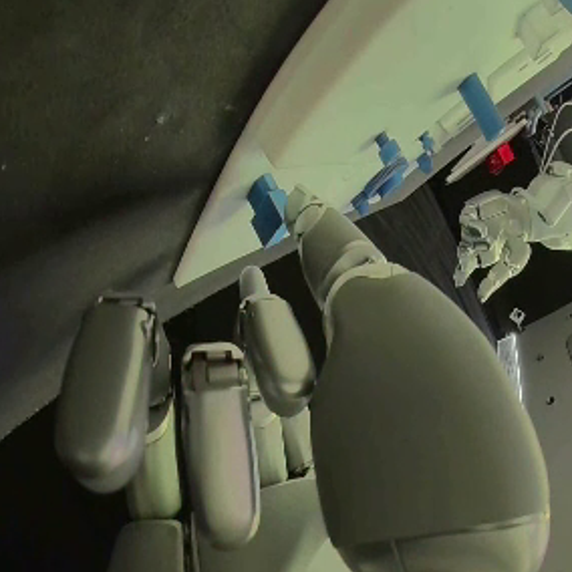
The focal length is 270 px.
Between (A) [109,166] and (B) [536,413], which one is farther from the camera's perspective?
(B) [536,413]

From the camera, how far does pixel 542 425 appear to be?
1261 millimetres

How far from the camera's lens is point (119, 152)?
0.07 m

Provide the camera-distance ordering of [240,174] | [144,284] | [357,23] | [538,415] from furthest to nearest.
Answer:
[538,415], [144,284], [240,174], [357,23]

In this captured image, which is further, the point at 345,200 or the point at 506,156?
the point at 506,156

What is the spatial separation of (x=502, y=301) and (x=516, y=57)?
2.84 meters

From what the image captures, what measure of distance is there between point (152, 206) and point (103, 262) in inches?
1.22

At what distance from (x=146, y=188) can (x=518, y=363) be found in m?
2.92

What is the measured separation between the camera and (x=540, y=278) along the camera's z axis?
6.359 feet

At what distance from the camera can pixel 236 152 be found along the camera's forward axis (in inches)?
4.31

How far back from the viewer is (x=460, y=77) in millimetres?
124

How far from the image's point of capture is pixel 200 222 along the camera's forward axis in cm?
13.9

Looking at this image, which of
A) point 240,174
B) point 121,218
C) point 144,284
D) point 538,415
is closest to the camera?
point 121,218

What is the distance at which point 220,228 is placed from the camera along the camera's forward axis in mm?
157

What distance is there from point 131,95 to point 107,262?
7.1 centimetres

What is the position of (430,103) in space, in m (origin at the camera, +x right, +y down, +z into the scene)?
(0.087, -0.096, 0.143)

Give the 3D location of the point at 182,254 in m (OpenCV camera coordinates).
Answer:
(-0.064, -0.016, 0.162)

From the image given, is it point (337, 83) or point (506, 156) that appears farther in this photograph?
point (506, 156)

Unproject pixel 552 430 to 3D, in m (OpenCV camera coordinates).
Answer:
(1.840, 0.780, 1.169)

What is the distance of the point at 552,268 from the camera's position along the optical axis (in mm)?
1849

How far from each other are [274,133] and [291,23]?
33 mm

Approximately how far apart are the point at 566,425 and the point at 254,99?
230.2 cm

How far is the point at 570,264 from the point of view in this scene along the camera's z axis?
5.670 feet
